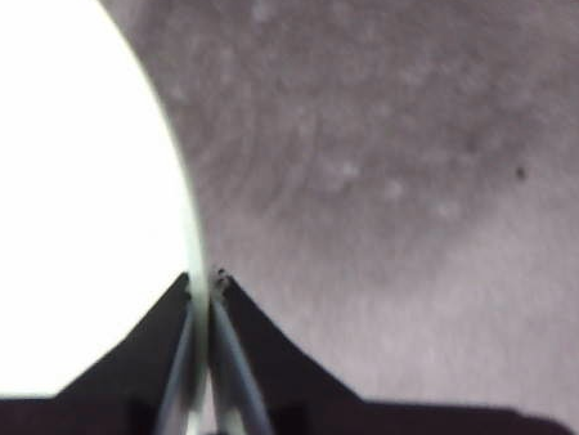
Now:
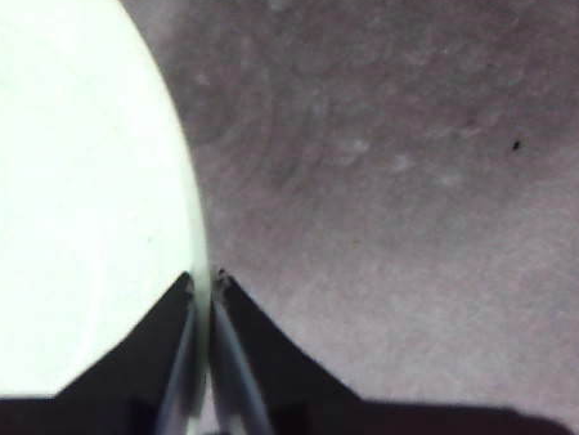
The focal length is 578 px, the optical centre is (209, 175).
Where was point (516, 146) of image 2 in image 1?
[520, 174]
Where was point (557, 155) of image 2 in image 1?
[565, 185]
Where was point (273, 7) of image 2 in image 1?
[257, 16]
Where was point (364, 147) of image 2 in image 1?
[354, 171]
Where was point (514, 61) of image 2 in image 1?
[518, 81]
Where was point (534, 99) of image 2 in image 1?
[540, 124]
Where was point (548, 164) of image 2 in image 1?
[555, 195]
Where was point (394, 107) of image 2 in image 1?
[387, 129]
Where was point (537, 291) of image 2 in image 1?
[541, 334]
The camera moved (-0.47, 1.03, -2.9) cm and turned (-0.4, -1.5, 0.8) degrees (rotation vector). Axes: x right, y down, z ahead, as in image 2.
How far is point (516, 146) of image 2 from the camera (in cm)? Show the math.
In image 1: (520, 174)
Lens distortion: small
With the camera's turn undone = (520, 174) rotated by (0.4, 1.5, -0.8) degrees = (540, 165)
Shift in x = 540 − 516 = 24 px
Pixels from centre = 540 − 209 = 331 px
Depth = (focal length × move right − pixels from centre × move ahead) / shift = (578 × (-0.47) − 331 × (-2.9)) / 24 = (-271.66 − (-959.9)) / 24 = 688.24 / 24 = 28.7 cm
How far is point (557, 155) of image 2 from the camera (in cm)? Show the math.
In image 1: (565, 185)
Lens distortion: small
With the camera's turn undone = (565, 185) rotated by (0.4, 1.5, -0.8) degrees = (586, 176)
Shift in x = 586 − 557 = 29 px
Pixels from centre = 586 − 209 = 377 px
Depth = (focal length × move right − pixels from centre × move ahead) / shift = (578 × (-0.47) − 377 × (-2.9)) / 29 = (-271.66 − (-1093.3)) / 29 = 821.64 / 29 = 28.3 cm
